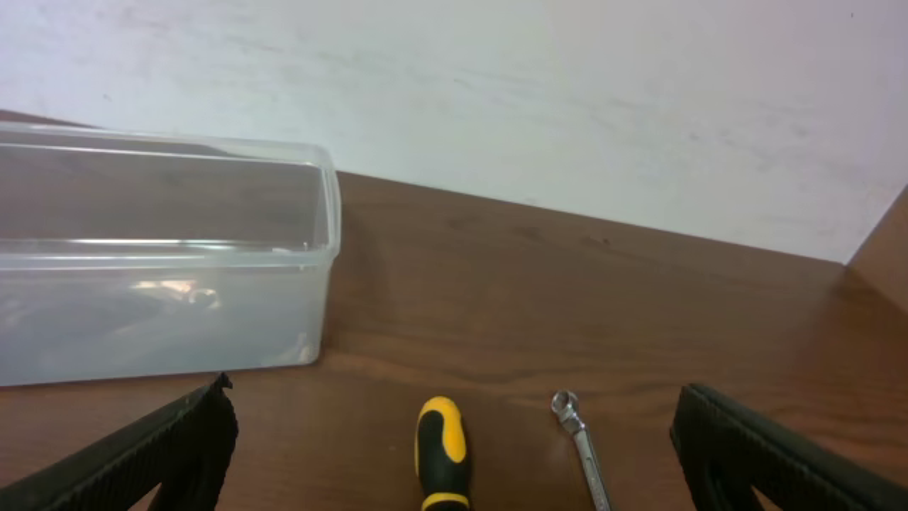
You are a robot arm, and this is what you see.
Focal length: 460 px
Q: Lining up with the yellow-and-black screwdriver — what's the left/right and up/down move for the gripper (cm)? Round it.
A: 0 cm to the left, 13 cm down
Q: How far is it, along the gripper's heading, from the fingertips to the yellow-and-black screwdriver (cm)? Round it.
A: approx. 11 cm
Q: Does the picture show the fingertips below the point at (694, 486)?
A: no
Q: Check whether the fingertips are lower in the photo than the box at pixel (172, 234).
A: yes
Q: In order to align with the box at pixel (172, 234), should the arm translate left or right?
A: left
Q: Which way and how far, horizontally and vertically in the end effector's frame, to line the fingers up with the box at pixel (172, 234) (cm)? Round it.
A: 24 cm to the left, 8 cm down
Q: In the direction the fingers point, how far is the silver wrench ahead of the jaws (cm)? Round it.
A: approx. 19 cm
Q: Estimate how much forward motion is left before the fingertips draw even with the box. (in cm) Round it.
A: approx. 29 cm
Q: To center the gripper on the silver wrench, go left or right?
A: right
